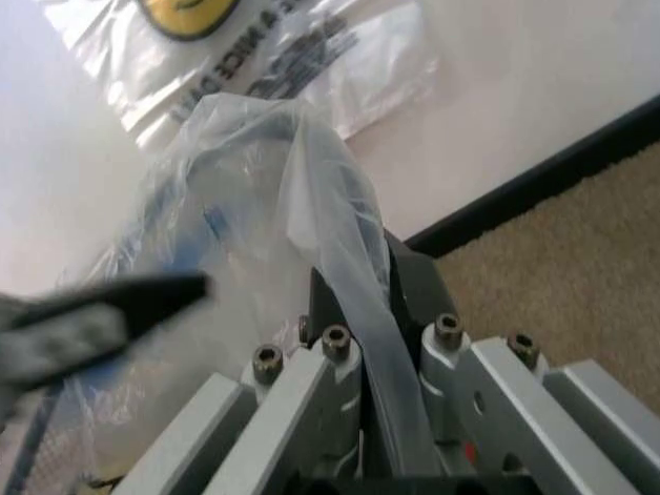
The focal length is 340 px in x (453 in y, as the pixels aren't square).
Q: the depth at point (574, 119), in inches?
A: Looks like 15.9 inches.
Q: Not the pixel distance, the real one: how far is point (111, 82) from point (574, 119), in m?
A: I get 0.518 metres.
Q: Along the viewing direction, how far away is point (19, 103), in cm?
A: Approximately 38.2 centimetres.
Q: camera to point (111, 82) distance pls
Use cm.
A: 34.4 centimetres from the camera.
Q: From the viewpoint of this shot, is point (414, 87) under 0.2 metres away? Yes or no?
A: No.
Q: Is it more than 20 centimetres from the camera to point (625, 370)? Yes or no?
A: Yes.
